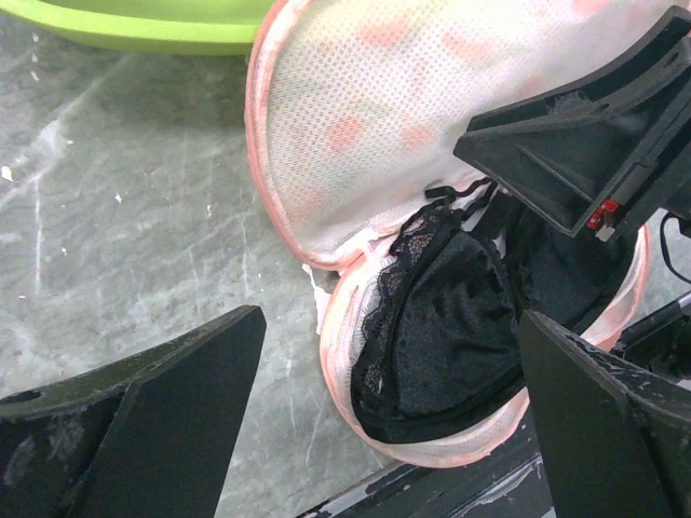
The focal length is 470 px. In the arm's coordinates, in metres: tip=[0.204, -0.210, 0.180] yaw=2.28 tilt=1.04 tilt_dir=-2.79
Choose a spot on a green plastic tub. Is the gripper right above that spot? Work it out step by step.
Green plastic tub: at (153, 26)
Spot straight below the gripper: (263, 300)
Gap right in the picture ≈ -0.070 m
Gap up in the picture ≈ 0.118 m
Picture right, in the arm's axes = (cos(yaw), sin(yaw)) = (cos(2.28), sin(2.28)) = (-0.651, 0.759)
Picture up, in the arm's axes = (-sin(yaw), cos(yaw)) = (-0.759, -0.651)
Move = gap right · picture right + gap up · picture up = -0.070 · (-0.651, 0.759) + 0.118 · (-0.759, -0.651) = (-0.044, -0.130) m
New position = tip + move = (0.204, -0.210) + (-0.044, -0.130) = (0.160, -0.340) m
Length of the move = √((-0.044)² + (-0.130)²) = 0.137 m
Lined up (within 0.02 m)? 0.137 ≥ 0.02, so no
